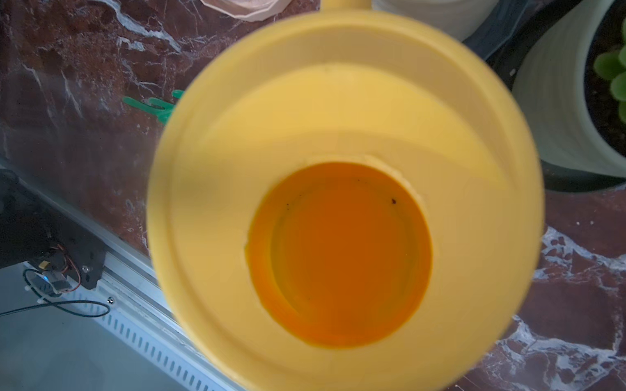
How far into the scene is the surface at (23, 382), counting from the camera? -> around 49.6 cm
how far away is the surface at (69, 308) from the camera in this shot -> around 42.1 cm
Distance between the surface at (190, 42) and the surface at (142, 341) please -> around 36.0 cm
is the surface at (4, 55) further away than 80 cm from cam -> no
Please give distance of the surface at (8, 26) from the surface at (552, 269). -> around 63.6 cm
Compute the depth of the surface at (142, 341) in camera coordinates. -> around 38.4 cm
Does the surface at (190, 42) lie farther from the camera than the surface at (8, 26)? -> no
